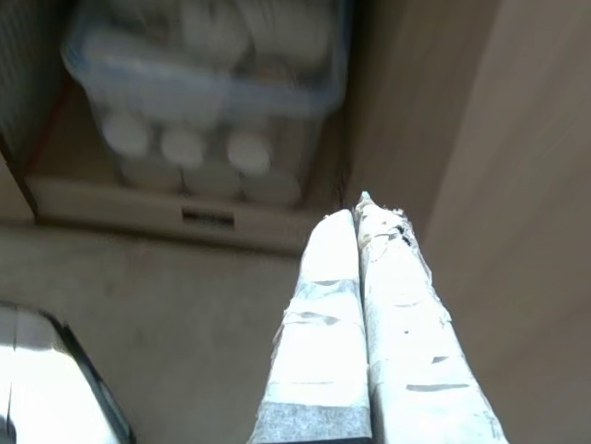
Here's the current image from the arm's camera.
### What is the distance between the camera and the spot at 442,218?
330 millimetres

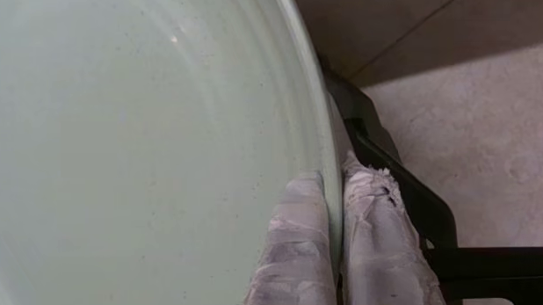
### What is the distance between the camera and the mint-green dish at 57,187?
202 millimetres

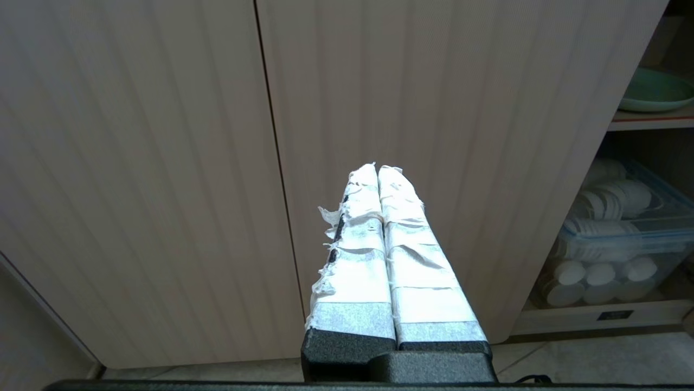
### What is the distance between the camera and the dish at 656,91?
656 millimetres

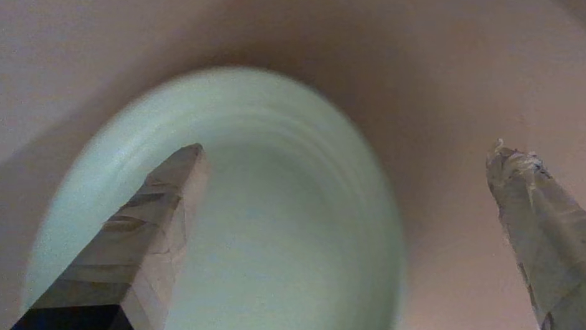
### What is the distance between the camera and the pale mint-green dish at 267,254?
198 millimetres

